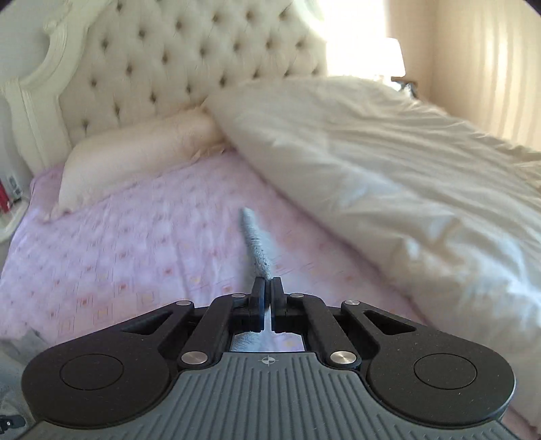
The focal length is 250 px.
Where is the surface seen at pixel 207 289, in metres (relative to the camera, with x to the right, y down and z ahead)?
(-0.088, 0.091, 0.345)

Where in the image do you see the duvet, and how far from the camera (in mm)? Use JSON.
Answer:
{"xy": [388, 176], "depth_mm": 435}

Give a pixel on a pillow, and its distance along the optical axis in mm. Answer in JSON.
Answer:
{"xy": [135, 152], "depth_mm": 647}

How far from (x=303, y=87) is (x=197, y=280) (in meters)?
0.727

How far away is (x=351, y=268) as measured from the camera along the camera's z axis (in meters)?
0.356

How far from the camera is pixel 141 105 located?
32.89 inches

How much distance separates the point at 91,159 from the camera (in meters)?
0.595

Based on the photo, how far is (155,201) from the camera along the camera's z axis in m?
0.546

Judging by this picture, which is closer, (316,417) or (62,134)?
(316,417)

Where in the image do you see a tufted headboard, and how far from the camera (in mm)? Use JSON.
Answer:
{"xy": [176, 57], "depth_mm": 788}

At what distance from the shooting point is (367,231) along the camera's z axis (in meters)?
0.337

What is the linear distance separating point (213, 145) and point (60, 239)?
1.699ft

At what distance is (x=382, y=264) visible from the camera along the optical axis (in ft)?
1.026

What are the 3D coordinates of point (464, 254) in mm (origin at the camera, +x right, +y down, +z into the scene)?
(255, 38, 257)

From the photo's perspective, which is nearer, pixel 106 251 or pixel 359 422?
pixel 359 422

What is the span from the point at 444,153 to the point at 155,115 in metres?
1.008

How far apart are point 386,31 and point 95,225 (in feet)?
5.646

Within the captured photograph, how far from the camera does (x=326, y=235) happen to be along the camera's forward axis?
41.7 centimetres

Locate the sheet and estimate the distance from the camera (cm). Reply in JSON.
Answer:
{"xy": [118, 244], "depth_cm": 43.2}

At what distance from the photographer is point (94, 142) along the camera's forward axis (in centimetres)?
67.6
